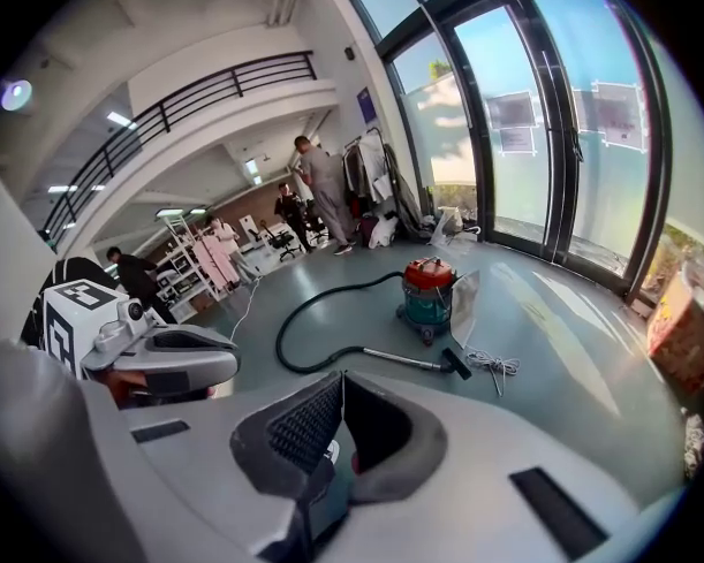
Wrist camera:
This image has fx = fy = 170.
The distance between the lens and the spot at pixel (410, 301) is 1.015 metres.
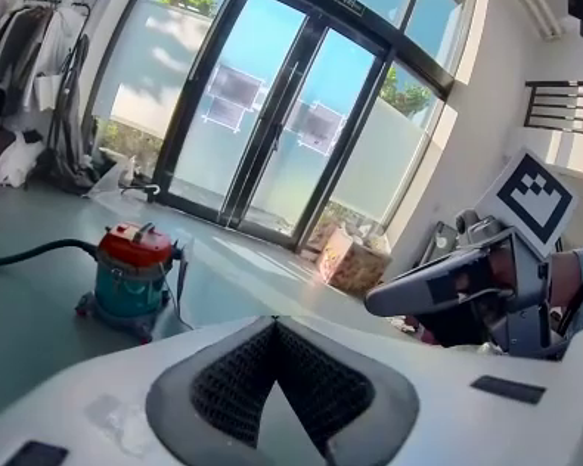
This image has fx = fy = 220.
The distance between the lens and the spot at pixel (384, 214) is 2.597 metres.
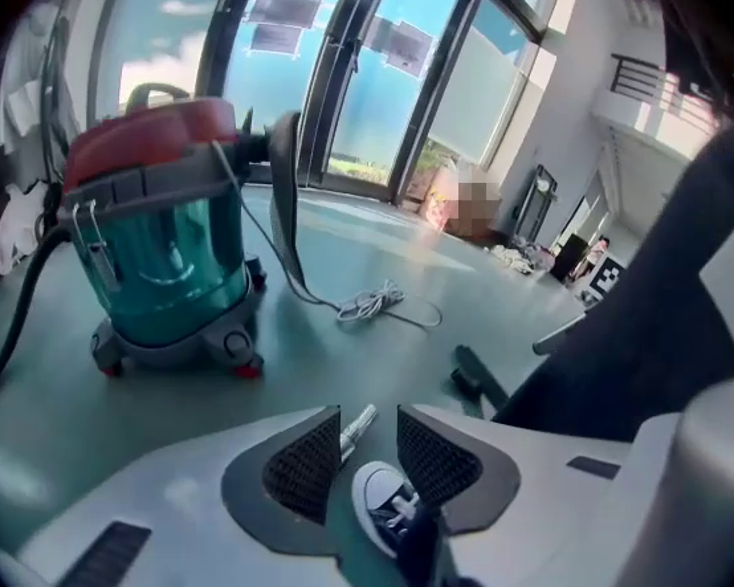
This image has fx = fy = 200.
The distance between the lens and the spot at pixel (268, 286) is 0.547 metres.
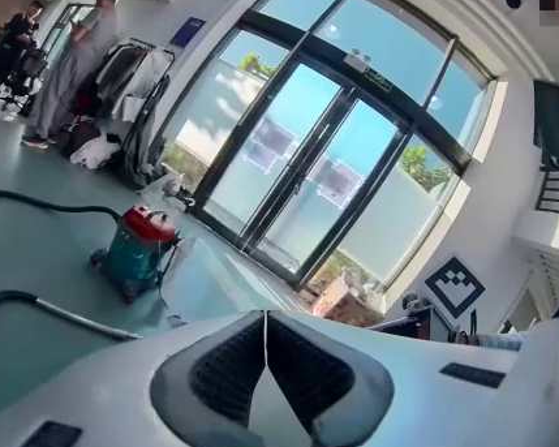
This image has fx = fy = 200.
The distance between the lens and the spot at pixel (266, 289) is 1.908 metres.
